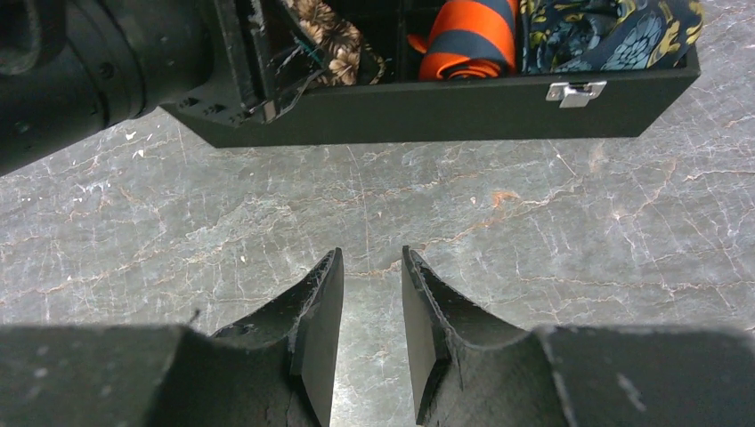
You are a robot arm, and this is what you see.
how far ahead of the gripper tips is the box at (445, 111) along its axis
Estimated 14.3 centimetres.
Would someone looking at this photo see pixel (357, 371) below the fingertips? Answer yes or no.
Yes.
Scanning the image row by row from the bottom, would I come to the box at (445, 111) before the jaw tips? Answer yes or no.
No.
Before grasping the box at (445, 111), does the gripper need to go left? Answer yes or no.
No
